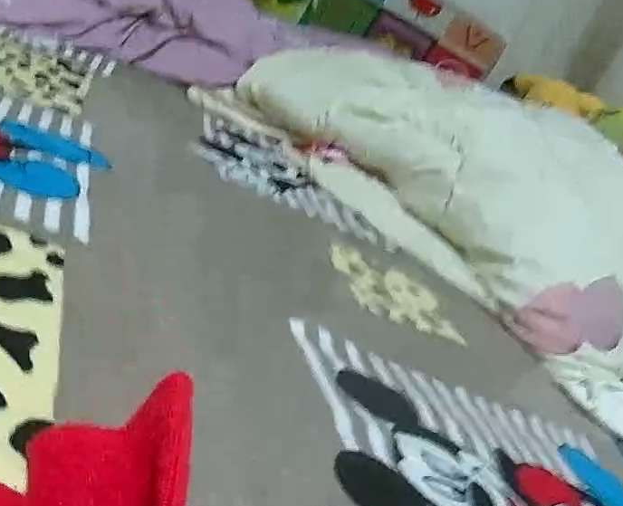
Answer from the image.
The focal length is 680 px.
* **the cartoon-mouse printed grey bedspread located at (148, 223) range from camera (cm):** 55.2
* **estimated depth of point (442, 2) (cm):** 164.5
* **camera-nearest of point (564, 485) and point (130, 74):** point (564, 485)
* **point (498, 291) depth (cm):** 81.5
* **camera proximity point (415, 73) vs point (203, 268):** point (203, 268)
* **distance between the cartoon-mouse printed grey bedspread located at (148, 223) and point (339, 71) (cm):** 59.1
